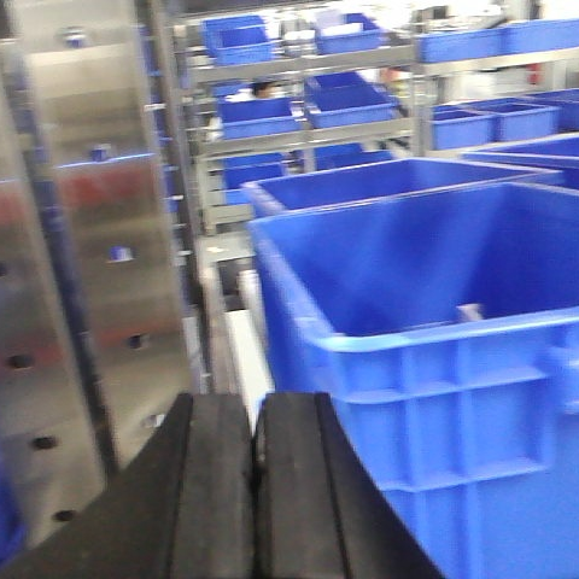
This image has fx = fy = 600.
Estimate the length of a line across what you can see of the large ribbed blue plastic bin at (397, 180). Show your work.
Actual size ≈ 37.9 cm
Edge pixels: (248, 197), (517, 167)
Size in the image = √((517 − 248)² + (197 − 167)²) = 271 px
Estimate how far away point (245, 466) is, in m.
0.087
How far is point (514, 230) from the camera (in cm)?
68.1
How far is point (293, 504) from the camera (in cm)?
8.0
